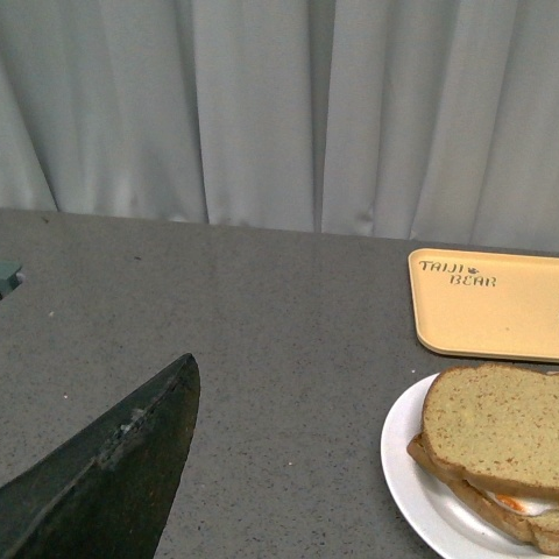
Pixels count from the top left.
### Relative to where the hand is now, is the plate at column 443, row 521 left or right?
Right

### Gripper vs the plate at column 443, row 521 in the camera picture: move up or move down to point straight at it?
Down

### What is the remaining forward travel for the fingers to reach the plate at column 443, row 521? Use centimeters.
About 12.5 centimetres

